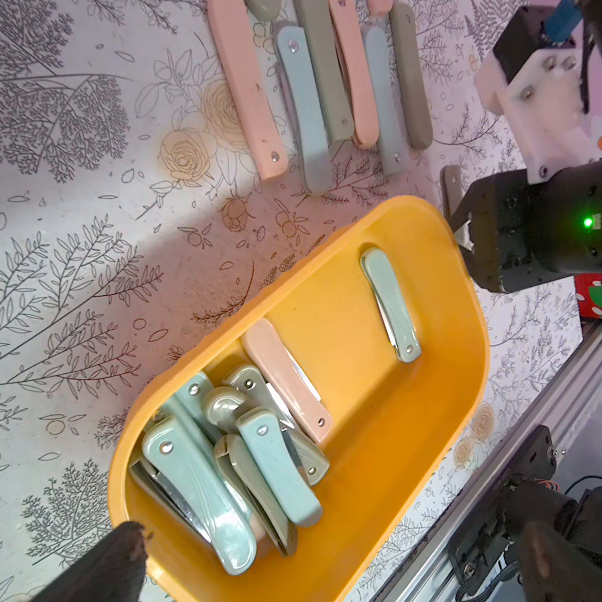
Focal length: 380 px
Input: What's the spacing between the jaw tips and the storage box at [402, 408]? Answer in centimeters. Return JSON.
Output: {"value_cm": 22.2}
